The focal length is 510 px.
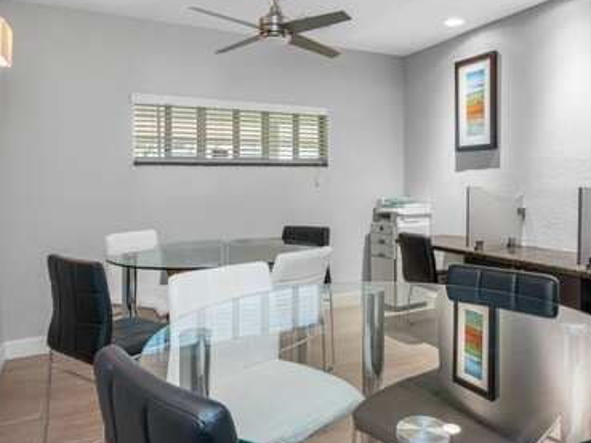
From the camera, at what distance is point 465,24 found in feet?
13.1

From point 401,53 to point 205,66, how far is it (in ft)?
6.54

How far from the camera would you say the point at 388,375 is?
1616mm

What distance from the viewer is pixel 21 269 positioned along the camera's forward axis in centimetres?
390

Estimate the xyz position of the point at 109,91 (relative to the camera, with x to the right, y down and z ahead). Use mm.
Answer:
(-1413, -1012, 4053)

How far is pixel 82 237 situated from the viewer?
13.3 ft

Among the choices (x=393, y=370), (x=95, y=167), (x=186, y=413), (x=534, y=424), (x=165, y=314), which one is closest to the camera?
(x=186, y=413)

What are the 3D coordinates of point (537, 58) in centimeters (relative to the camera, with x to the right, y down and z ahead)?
(178, -120, 348)

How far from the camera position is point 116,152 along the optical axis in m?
4.11

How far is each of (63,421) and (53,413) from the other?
0.46 feet

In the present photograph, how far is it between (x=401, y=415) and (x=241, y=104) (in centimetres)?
357

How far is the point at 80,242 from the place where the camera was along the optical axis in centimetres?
404

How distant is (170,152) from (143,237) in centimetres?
84

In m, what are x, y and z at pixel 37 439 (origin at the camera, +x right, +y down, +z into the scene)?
(-1.22, 1.04, 2.71)

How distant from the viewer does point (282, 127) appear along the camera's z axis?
4660mm

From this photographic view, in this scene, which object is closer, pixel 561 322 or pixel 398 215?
pixel 561 322

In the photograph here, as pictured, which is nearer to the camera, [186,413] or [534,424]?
[186,413]

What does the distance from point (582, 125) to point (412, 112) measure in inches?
80.1

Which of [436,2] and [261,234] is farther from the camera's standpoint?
[261,234]

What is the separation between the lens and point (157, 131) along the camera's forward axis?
13.9 feet

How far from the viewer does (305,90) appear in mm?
4709

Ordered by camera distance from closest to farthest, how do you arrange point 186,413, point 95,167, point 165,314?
1. point 186,413
2. point 165,314
3. point 95,167

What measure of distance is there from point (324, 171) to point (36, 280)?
97.4 inches
